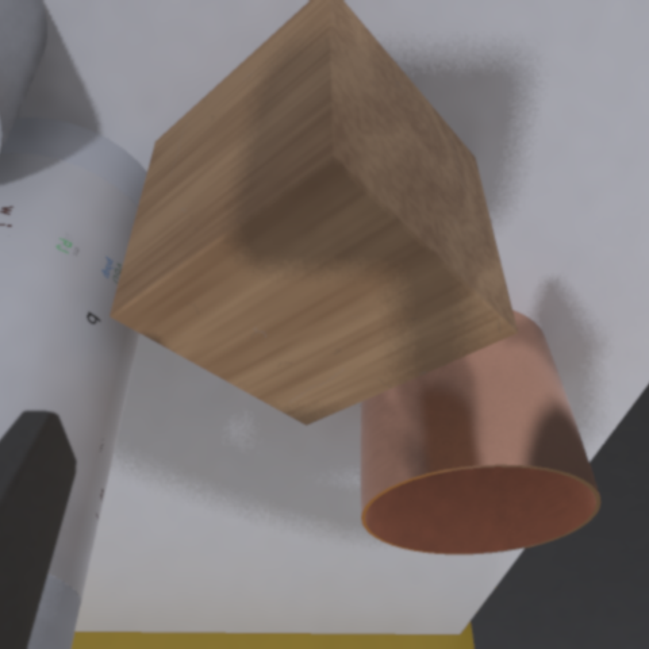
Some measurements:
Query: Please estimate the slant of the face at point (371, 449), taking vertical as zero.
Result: 2 degrees
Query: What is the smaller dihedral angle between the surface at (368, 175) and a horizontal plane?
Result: 90 degrees
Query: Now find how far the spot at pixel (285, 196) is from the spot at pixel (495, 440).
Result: 0.113 meters
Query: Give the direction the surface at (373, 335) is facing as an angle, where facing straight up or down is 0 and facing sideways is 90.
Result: 0 degrees
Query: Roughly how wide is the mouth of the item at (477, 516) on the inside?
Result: 0.074 meters
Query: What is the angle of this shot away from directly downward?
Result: 52 degrees
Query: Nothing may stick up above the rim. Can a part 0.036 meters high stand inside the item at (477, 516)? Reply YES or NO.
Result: YES
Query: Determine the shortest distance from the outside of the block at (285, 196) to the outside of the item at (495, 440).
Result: 0.041 meters
